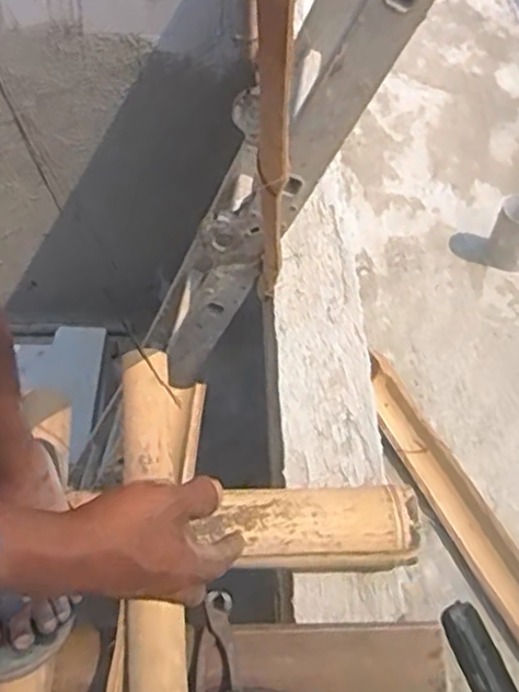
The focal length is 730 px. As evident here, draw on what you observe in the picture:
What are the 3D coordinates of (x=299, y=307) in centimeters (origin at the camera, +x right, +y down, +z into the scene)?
(5.9, -5.8, 108.6)

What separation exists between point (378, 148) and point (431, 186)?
0.135 metres

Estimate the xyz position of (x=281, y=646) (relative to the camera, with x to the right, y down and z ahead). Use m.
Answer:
(0.022, 0.297, 0.745)

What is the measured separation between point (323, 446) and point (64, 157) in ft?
6.511

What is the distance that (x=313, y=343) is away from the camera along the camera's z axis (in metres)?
1.053

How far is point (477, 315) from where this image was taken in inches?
46.70

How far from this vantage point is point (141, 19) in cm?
232.1

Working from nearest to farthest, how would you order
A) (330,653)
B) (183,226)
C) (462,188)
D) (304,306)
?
(330,653), (304,306), (462,188), (183,226)

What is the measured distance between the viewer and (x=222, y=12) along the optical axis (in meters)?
2.295

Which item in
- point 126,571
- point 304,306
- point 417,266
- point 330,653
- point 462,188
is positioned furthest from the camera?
point 462,188

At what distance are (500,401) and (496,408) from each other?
1.8 centimetres

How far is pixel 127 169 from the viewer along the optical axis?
263.4cm

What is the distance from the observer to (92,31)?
233.6cm

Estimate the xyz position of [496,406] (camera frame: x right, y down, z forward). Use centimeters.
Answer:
(34.3, 8.7, 108.2)

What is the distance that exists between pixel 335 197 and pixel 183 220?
4.941ft

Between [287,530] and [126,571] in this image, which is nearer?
[126,571]

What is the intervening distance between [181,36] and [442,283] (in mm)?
1575

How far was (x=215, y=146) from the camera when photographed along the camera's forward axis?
2544 mm

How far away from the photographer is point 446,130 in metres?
1.459

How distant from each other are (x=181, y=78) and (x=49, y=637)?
2.110 metres

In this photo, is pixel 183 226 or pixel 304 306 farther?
pixel 183 226

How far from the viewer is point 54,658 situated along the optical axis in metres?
0.709

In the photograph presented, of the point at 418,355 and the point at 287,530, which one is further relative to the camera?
the point at 418,355
